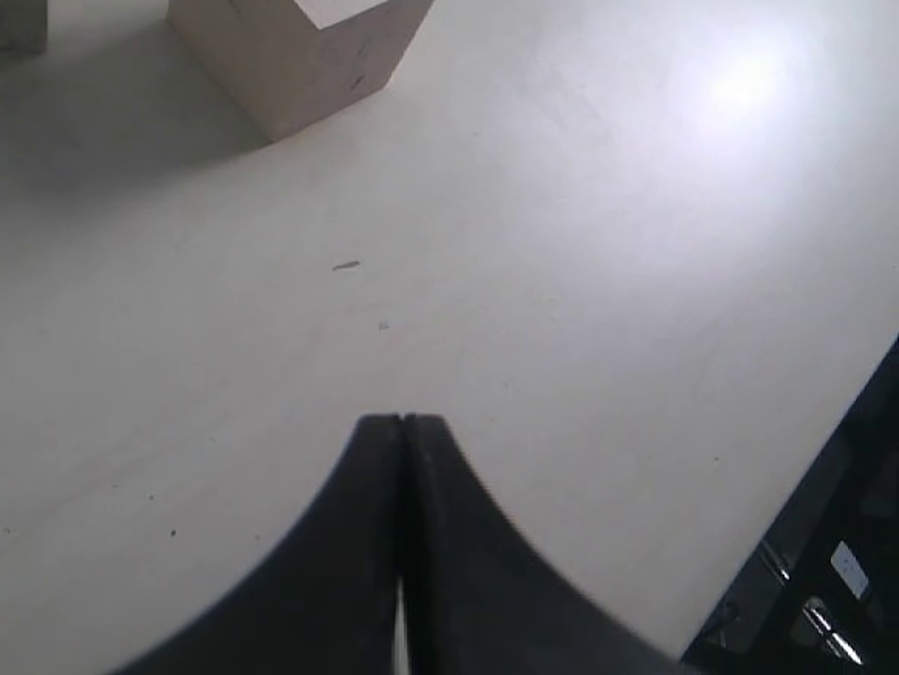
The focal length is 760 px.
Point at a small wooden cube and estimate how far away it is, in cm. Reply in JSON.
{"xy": [302, 20], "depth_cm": 29.3}
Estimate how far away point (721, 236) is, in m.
0.45
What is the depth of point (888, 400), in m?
0.52
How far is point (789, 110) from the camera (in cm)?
52.8
